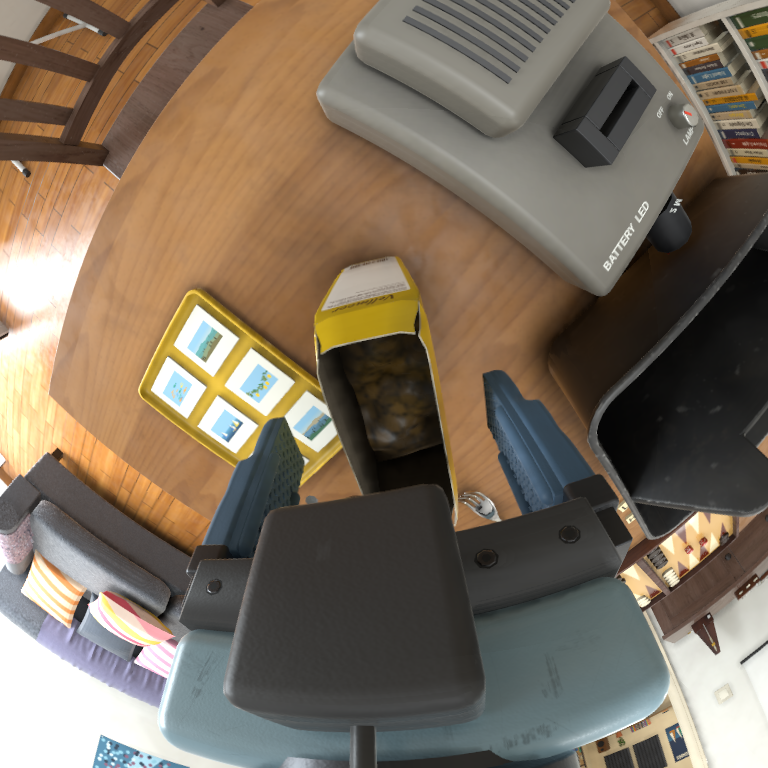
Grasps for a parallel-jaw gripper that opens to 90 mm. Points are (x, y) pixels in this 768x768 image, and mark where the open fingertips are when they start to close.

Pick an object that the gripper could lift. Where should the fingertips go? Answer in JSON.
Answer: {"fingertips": [[559, 68], [634, 155]]}

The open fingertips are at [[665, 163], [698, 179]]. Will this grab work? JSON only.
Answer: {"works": false, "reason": "misses"}

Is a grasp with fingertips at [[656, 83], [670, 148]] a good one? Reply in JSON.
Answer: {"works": false, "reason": "slips"}

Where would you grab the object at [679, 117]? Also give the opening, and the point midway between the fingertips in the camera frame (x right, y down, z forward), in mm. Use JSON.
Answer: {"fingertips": [[668, 91], [686, 142]], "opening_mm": 41, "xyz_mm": [215, -195, 137]}

